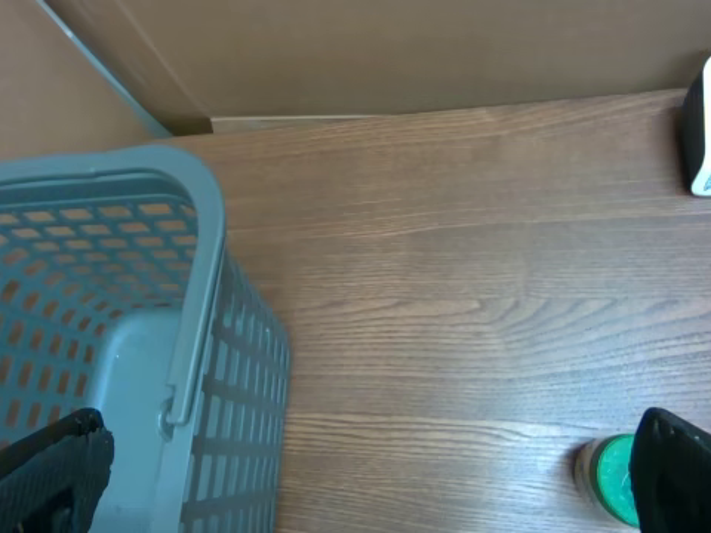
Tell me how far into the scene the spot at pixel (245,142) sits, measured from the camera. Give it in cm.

66.8 centimetres

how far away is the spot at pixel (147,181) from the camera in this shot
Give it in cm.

30.9 centimetres

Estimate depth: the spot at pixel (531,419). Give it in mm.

461 millimetres

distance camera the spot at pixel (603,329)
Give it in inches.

18.8 inches

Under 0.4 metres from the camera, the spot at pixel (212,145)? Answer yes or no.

no

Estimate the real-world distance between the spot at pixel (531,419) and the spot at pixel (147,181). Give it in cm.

39.4 centimetres

